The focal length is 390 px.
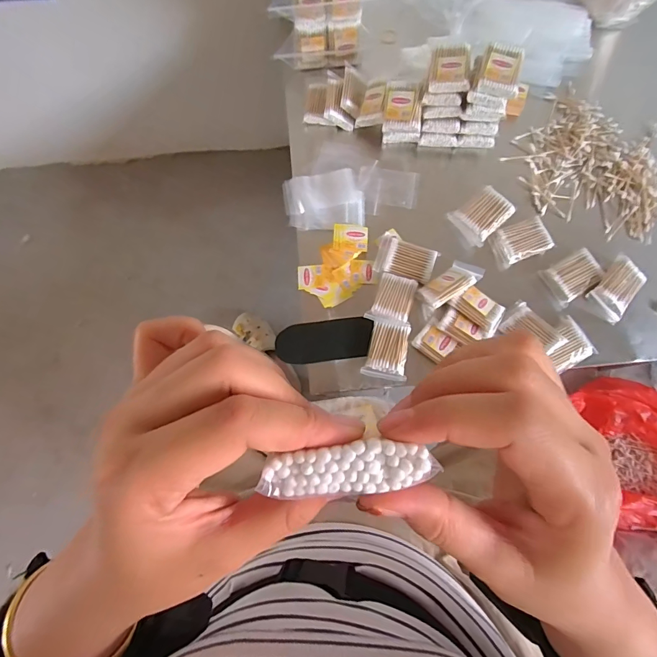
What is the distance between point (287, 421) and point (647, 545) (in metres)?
1.068

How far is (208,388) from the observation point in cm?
13.8

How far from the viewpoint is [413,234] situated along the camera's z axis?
640mm

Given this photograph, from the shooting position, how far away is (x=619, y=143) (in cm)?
63.4

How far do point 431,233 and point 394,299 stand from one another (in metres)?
0.144

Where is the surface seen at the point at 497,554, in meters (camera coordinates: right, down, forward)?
(0.065, 0.087, 0.150)

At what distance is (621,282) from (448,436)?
59.9 centimetres

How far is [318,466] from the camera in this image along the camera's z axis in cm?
13.8

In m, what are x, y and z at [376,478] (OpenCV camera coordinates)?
(0.017, 0.053, 0.138)

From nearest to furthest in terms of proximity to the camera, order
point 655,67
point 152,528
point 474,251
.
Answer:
point 152,528
point 474,251
point 655,67

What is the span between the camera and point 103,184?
1135 mm

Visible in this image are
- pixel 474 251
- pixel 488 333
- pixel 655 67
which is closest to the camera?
pixel 488 333

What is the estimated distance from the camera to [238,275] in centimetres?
116.4

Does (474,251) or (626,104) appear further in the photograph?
(626,104)

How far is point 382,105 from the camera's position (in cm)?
61.6

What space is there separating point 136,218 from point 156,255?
124mm

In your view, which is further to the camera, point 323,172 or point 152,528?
point 323,172

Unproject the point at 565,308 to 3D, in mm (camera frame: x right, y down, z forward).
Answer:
(358, -30, 592)

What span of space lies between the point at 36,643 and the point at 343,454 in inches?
7.17

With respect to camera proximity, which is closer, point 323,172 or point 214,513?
point 214,513

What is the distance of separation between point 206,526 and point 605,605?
170mm

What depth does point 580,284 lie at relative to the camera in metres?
0.581

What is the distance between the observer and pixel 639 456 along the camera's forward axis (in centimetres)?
90.0
